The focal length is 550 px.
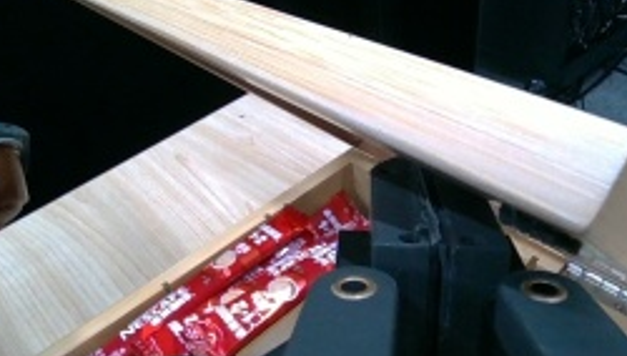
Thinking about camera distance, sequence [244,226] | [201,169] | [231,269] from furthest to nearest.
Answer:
1. [201,169]
2. [244,226]
3. [231,269]

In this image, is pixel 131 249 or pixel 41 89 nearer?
pixel 131 249

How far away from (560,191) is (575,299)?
17 mm

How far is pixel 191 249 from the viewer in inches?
17.12

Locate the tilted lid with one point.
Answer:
(344, 83)

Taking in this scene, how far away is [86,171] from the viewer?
3.555 ft

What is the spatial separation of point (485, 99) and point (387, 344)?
0.115ft

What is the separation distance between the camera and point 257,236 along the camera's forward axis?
314 mm

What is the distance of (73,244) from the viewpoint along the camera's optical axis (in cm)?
46.9

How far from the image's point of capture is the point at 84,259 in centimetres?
45.2

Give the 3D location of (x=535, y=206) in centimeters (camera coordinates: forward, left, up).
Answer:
(6.4, -2.7, -0.3)

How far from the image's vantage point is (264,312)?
0.879 feet

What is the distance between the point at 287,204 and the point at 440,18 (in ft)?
4.54

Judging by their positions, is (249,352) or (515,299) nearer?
(515,299)

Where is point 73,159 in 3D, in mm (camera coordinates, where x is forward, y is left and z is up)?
(1058, 438, 34)

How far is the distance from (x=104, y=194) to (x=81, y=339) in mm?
251

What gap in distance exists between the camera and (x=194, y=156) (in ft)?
1.75

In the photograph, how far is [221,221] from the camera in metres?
0.45
